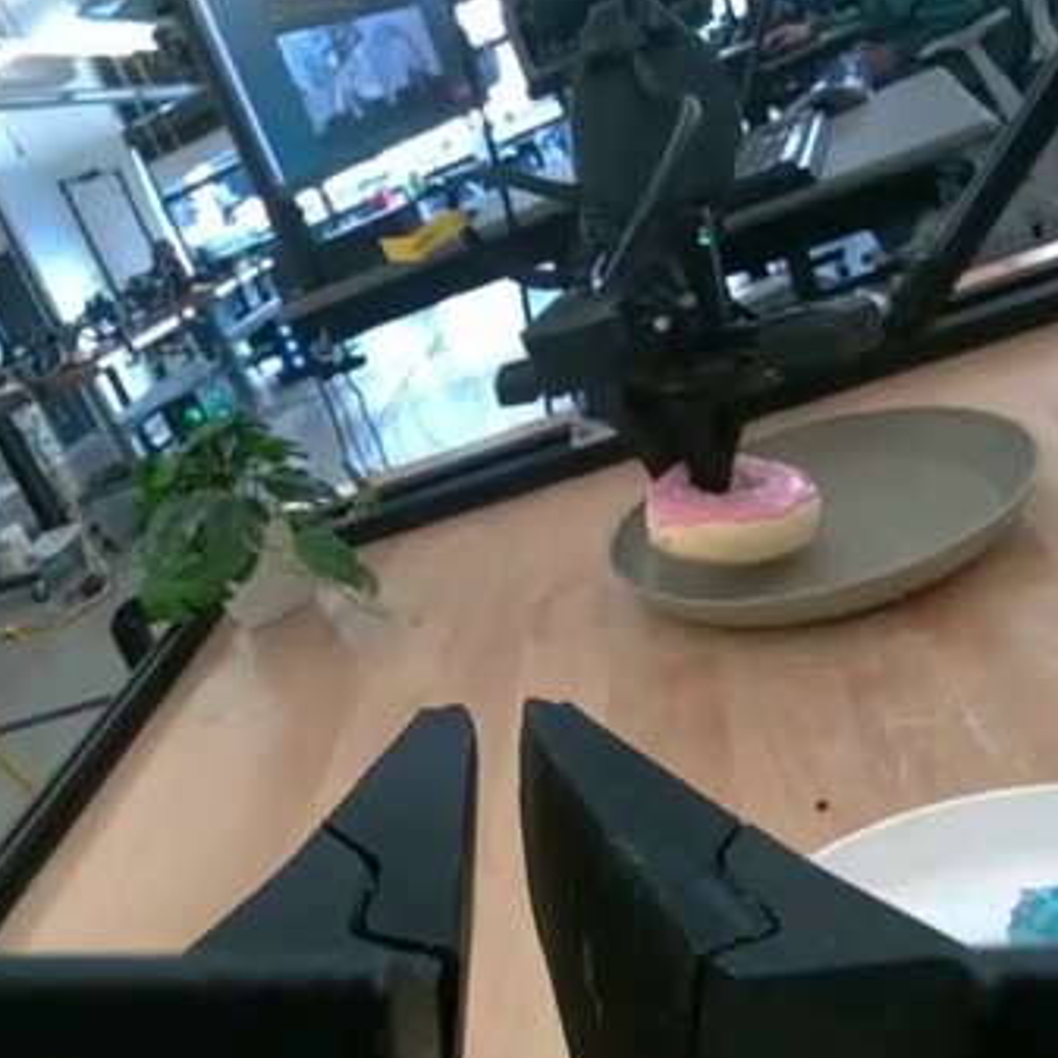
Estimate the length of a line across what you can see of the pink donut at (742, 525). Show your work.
Actual size ≈ 7.8 cm
Edge pixels: (648, 510), (820, 510)
Apparent size = 820 - 648 = 172 px
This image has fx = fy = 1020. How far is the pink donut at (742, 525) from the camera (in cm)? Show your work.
Depth = focal length · actual size / apparent size = 1020 · 7.8 / 172 = 46.3 cm
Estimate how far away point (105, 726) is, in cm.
62.7
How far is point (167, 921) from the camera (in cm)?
44.1
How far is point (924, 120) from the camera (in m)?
0.964
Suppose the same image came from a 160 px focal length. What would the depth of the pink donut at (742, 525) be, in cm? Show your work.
Depth = focal length · actual size / apparent size = 160 · 7.8 / 172 = 7.3 cm
